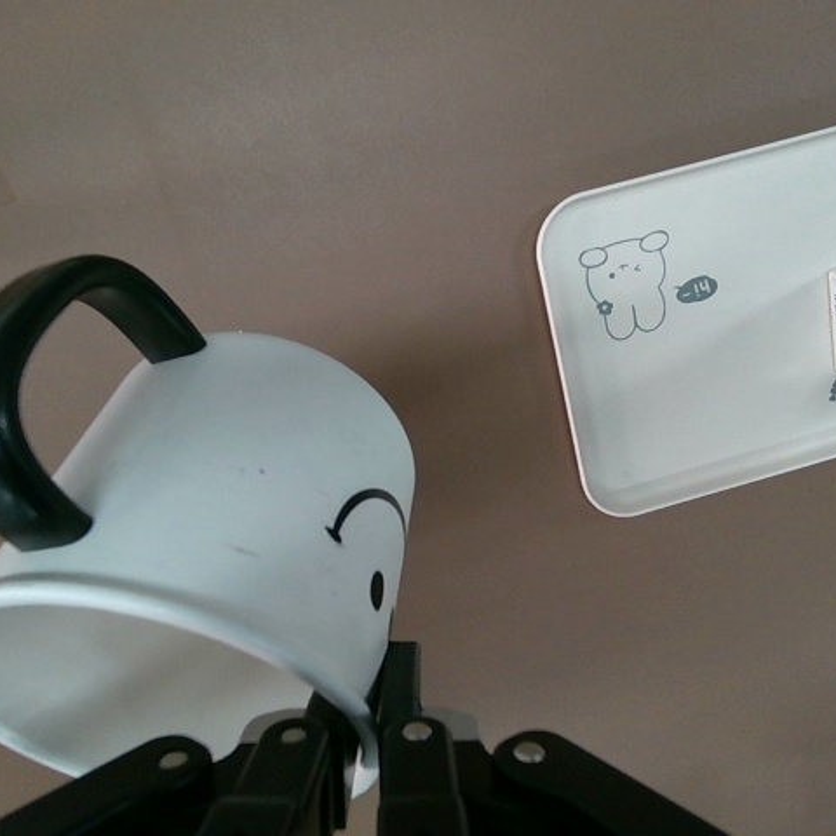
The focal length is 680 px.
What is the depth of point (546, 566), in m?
0.482
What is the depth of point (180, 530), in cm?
11.6
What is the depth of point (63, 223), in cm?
38.8
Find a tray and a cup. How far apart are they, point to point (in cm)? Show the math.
Tray: pixel (727, 349), depth: about 45.2 cm
Cup: pixel (202, 504), depth: about 12.2 cm
Difference in the image plane: about 25.6 cm
Depth difference = 45.2 - 12.2 = 33.0 cm
Total distance = sqrt(difference in the image plane^2 + depth difference^2) = sqrt(25.6^2 + 33.0^2) = 41.8 cm
